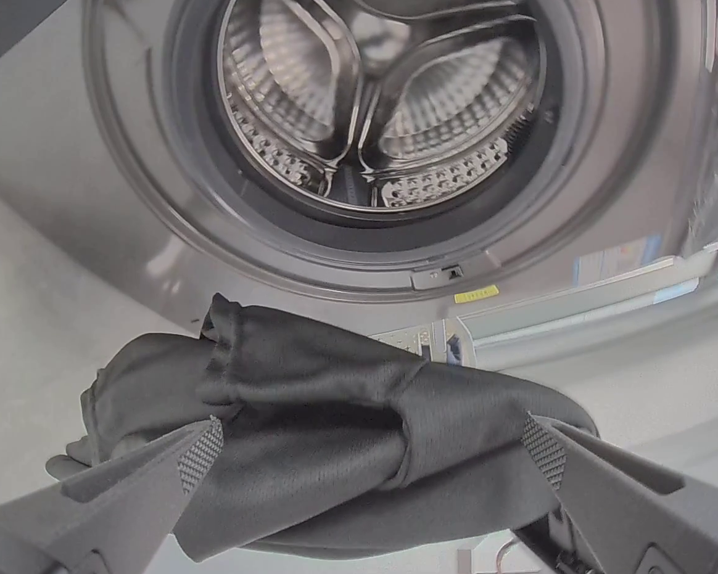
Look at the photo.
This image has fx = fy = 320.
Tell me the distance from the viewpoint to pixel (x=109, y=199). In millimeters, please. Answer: 274
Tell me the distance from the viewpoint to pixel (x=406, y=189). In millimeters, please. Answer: 541
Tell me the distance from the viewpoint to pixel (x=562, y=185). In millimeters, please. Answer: 249
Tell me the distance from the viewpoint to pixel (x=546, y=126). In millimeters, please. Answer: 215
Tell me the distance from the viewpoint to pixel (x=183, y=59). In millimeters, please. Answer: 177
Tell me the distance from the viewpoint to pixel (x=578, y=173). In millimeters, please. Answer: 235
